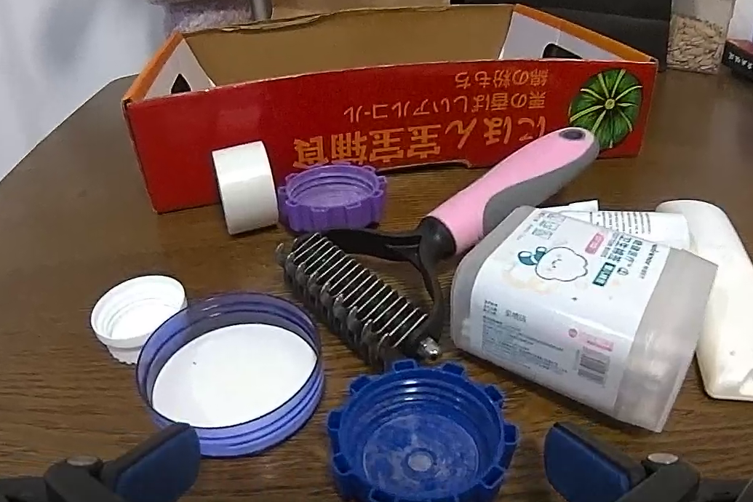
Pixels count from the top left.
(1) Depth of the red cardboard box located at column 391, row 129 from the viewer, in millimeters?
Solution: roughly 295 mm
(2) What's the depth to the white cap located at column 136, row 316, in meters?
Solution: roughly 0.202 m
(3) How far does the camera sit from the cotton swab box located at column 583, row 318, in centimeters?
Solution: roughly 15.4 cm
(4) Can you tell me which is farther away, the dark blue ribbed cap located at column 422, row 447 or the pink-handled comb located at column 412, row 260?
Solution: the pink-handled comb
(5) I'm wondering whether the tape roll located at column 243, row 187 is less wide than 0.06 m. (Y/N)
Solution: Y
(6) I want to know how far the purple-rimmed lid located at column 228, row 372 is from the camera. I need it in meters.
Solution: roughly 0.191 m
